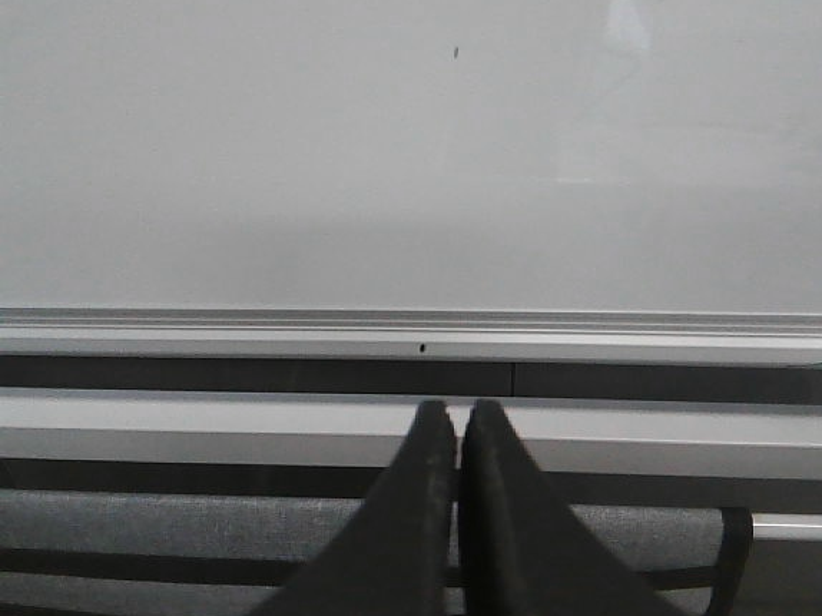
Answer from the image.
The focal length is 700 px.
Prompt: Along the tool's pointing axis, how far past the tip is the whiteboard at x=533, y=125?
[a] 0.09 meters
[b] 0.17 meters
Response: a

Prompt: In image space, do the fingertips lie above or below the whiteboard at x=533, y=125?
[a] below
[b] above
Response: a

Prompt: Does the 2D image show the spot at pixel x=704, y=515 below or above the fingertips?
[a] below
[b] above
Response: a

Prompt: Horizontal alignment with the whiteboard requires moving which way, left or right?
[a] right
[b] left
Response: a

